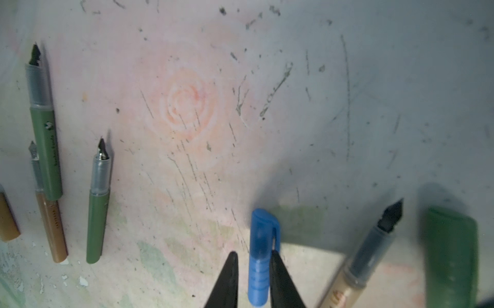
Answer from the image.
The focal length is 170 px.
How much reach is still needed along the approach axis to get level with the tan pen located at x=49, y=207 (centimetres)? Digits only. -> 6.6
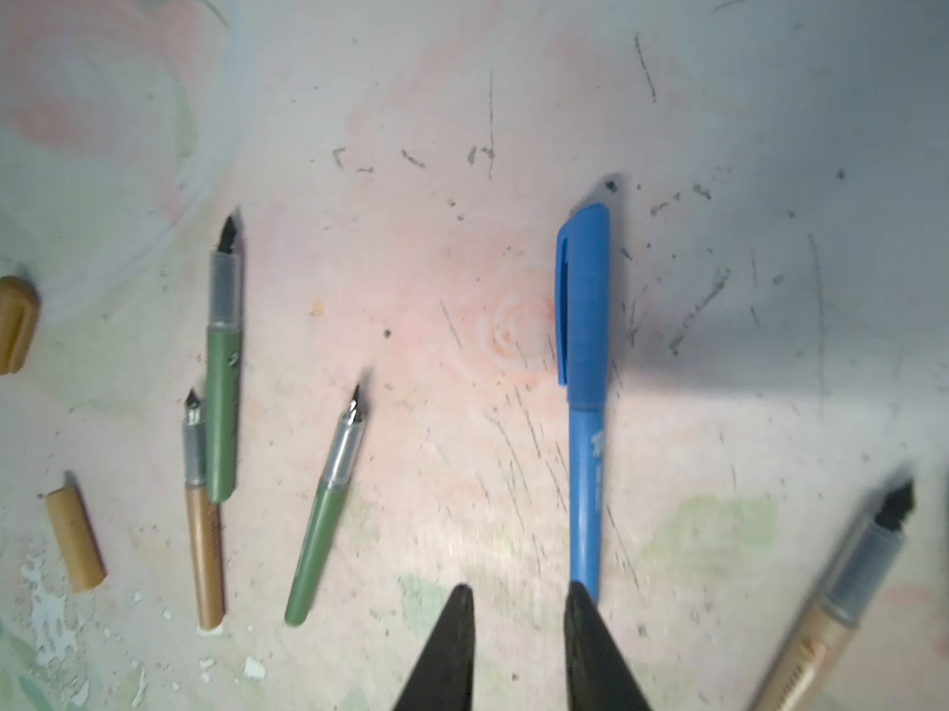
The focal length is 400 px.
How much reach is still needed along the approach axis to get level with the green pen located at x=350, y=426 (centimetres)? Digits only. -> 7.3
